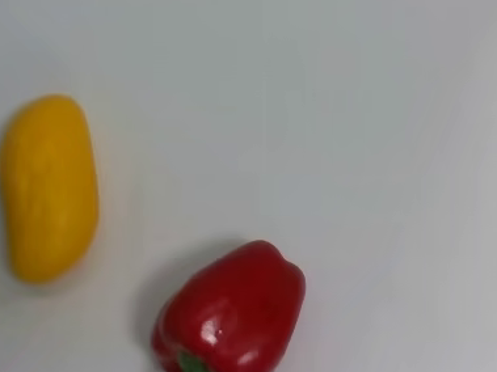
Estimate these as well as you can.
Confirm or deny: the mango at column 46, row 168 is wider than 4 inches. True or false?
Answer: false
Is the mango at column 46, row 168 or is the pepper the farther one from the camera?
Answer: the mango
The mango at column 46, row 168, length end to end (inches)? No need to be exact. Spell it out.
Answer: five inches
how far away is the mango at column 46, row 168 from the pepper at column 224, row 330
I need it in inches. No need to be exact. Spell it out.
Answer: six inches
